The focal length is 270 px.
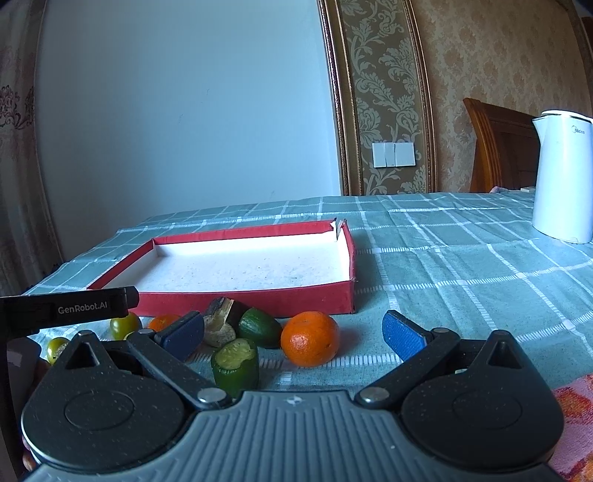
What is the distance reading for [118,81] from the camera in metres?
0.768

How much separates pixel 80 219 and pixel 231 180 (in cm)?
67.5

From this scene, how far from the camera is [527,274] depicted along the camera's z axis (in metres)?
0.251

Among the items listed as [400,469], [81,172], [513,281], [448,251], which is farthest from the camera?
[81,172]

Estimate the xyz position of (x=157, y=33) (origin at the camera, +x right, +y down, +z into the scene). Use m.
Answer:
(-0.517, -0.816, 0.729)

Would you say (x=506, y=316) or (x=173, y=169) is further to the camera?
(x=173, y=169)

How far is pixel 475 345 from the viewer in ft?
0.253

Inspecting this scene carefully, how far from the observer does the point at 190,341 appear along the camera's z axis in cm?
11.2

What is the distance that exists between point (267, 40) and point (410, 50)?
547 millimetres

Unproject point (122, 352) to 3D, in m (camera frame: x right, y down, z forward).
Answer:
(-0.058, 0.036, 0.076)

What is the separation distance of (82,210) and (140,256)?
810mm

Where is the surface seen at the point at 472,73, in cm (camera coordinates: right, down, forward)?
(83.9, -81.0, 90.2)

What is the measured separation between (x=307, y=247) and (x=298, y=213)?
22.8 centimetres

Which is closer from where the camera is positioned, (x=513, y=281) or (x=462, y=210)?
(x=513, y=281)

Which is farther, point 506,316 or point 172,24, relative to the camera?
point 172,24

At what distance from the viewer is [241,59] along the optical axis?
2.650 ft

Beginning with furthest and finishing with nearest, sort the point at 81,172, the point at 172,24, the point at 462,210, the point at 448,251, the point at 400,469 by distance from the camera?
the point at 81,172
the point at 172,24
the point at 462,210
the point at 448,251
the point at 400,469

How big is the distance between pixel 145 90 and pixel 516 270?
115.9cm

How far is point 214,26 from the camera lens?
751 millimetres

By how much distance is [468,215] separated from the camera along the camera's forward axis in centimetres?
48.2

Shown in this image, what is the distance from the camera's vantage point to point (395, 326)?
0.383 ft

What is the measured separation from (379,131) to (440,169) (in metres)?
0.351

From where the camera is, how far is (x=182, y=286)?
332 mm
